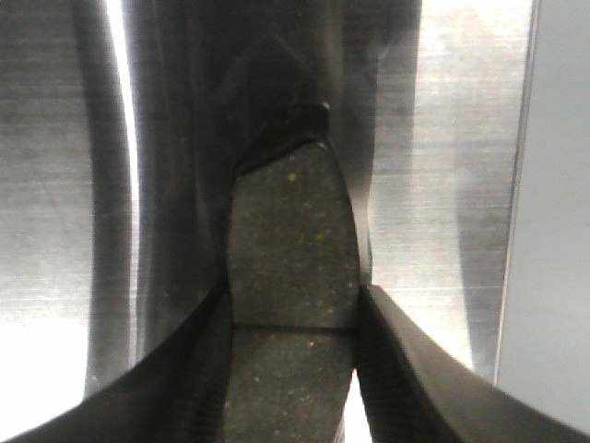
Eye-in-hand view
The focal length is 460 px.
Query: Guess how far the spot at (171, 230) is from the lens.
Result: That's 12.6 cm.
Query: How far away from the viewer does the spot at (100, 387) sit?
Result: Somewhere near 14.1 cm.
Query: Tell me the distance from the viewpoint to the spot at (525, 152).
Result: About 12.8 cm from the camera.
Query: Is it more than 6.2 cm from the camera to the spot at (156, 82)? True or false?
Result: True.
